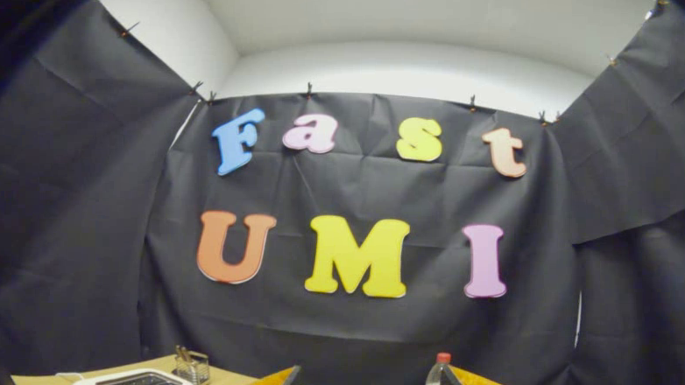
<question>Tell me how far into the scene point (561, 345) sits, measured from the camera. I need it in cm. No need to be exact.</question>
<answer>66 cm</answer>
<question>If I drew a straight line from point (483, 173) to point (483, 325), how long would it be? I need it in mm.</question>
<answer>707 mm</answer>
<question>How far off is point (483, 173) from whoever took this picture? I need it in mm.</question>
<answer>1080 mm</answer>
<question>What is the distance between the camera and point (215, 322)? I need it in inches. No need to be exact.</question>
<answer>34 in</answer>
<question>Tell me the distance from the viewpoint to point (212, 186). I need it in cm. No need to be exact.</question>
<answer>116 cm</answer>
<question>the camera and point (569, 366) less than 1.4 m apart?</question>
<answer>yes</answer>
